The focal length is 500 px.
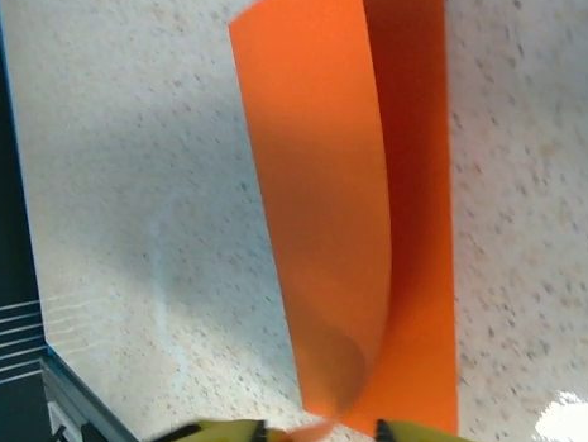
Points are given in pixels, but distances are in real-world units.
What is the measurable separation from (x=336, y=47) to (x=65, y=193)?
427mm

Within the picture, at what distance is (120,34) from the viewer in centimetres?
37.5

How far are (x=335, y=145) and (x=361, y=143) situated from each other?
0.01 metres

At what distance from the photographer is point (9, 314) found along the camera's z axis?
736mm

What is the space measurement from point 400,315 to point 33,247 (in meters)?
0.63

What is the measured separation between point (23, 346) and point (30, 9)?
0.48 metres

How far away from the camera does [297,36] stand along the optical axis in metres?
0.22

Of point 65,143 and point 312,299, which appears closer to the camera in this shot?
point 312,299

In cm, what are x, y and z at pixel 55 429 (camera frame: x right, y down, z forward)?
(-36.8, 32.1, 74.8)

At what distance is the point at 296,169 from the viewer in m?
0.23

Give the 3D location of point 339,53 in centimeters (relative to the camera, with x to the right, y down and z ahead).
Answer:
(1.8, -6.6, 20.0)

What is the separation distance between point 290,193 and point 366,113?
60 millimetres

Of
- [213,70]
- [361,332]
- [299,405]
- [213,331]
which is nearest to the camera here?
[361,332]

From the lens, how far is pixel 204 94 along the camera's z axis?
0.971 ft

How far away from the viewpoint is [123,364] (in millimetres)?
469

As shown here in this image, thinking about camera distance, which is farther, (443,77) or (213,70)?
(213,70)

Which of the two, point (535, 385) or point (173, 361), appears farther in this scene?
point (173, 361)

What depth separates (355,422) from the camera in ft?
0.74

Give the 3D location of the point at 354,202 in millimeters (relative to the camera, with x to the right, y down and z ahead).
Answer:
(25, -8, 207)

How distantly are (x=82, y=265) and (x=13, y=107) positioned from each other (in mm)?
280

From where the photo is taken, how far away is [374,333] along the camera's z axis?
8.22 inches

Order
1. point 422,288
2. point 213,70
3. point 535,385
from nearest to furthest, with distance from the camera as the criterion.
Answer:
point 535,385, point 422,288, point 213,70

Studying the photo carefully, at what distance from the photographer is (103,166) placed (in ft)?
1.44
